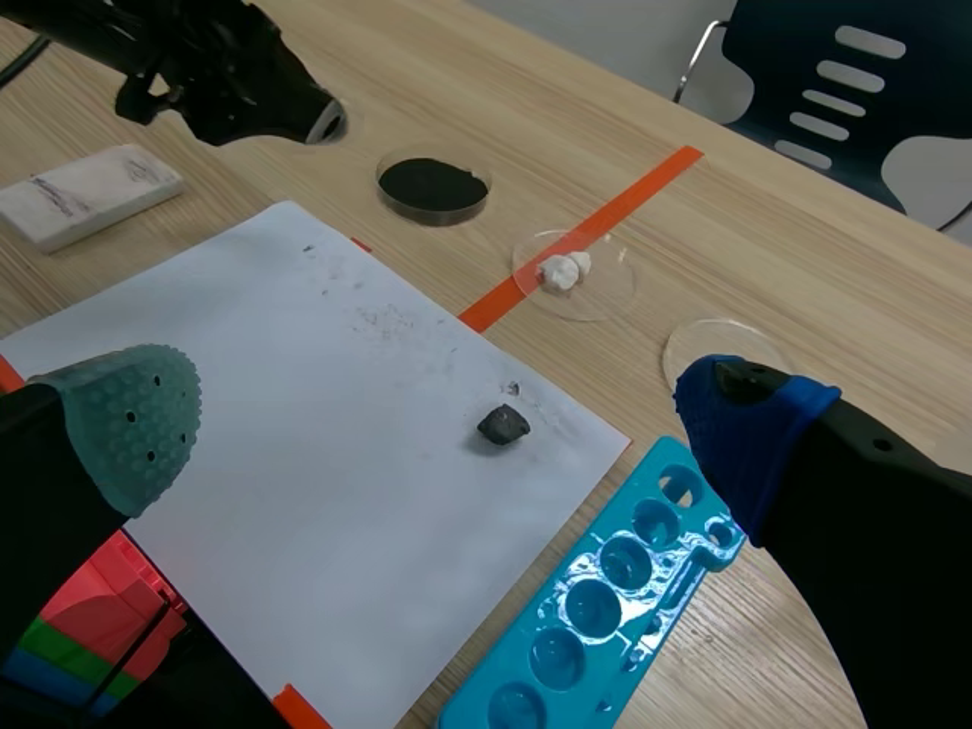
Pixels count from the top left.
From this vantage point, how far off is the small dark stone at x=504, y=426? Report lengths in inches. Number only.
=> 12.6
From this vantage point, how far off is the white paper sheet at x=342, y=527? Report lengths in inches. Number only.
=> 11.4
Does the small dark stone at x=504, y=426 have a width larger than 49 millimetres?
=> No
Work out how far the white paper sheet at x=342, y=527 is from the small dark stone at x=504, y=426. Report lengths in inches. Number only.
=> 3.8
